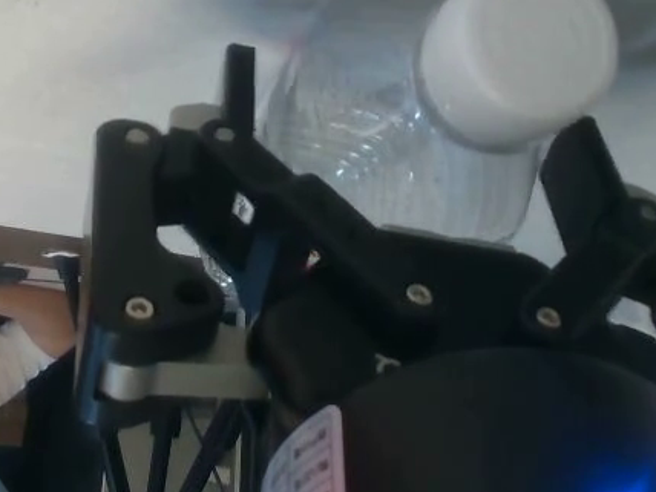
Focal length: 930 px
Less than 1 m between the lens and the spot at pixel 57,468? nope
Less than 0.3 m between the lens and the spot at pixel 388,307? yep
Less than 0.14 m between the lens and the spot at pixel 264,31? nope
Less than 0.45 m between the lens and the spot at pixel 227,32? yep
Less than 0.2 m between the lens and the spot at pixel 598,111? nope
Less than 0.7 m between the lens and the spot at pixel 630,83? yep
